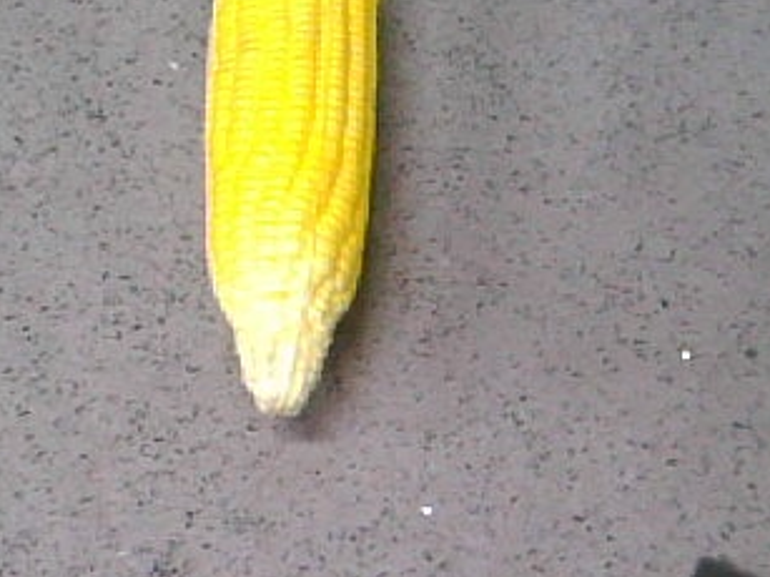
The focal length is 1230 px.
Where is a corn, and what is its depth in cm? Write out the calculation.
Position in the image: (292, 91)
Endpoints: (207, 154), (370, 160)
Apparent size = sqrt((370 - 207)^2 + (160 - 154)^2) = 163 px
Real size ≈ 4.5 cm
Distance from the camera = focal length * real size / apparent size = 1230 * 4.5 / 163 = 34.0 cm
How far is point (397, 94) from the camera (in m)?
0.403
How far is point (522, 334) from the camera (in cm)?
34.5
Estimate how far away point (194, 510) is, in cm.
31.5
